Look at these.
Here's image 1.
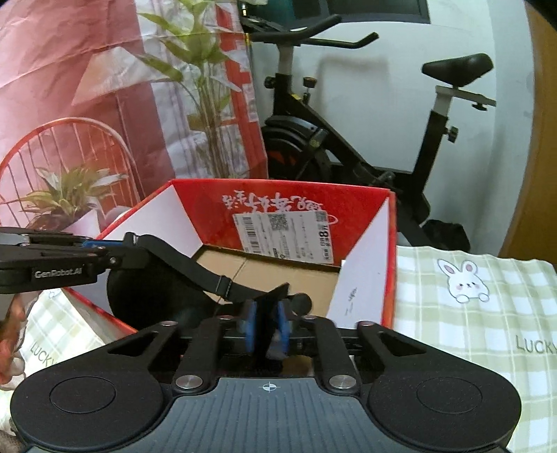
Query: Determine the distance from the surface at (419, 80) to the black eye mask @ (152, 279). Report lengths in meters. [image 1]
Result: 1.141 meters.
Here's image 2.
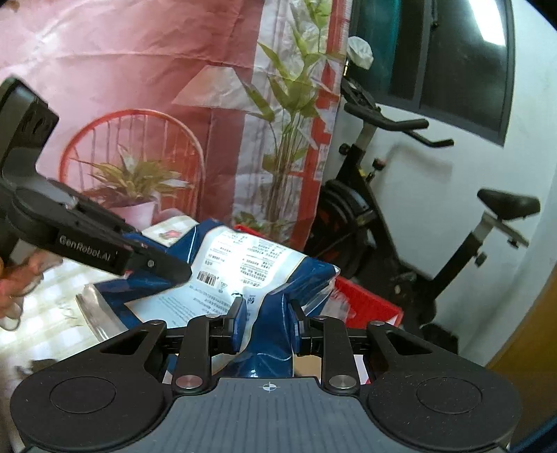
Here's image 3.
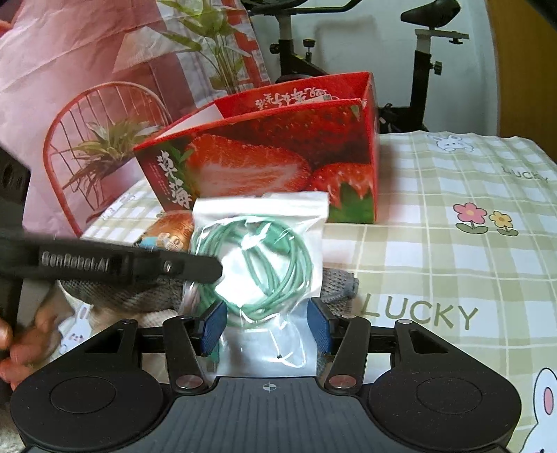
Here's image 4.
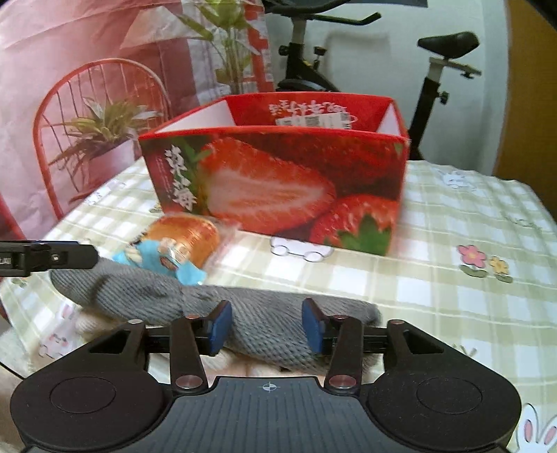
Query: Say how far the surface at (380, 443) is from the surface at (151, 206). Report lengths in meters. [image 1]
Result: 0.363 meters.
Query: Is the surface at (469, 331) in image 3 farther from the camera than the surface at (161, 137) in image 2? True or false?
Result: False.
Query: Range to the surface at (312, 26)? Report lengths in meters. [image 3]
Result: 1.064 meters.
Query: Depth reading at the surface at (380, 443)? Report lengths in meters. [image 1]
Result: 0.034 meters.
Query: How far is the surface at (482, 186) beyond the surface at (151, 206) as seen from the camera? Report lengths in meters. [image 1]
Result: 0.542 meters.
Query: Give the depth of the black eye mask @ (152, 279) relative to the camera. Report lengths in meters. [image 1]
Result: 0.199 meters.
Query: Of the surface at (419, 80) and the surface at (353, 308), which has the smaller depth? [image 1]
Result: The surface at (353, 308).
